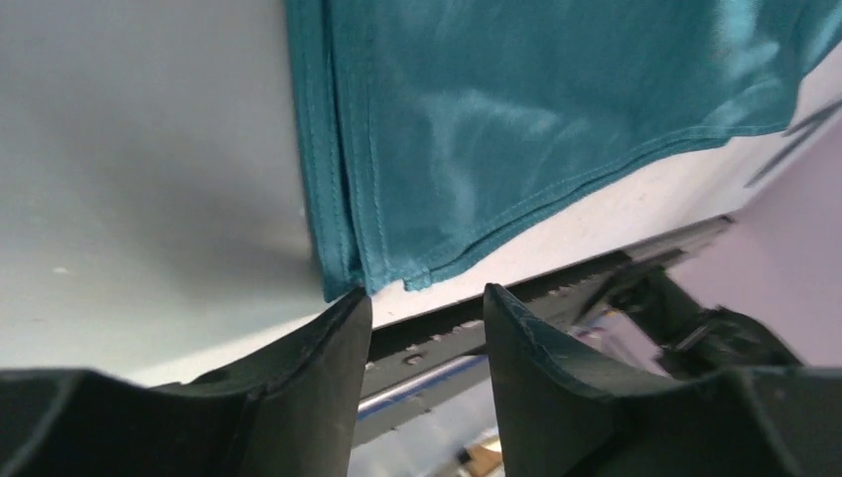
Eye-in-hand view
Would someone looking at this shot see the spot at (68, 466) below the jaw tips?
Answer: Yes
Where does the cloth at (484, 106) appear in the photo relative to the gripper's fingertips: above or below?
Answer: Above
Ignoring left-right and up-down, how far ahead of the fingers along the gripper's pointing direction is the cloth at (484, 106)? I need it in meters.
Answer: 0.018 meters
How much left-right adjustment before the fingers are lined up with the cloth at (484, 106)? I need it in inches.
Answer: Right: 0.7 inches
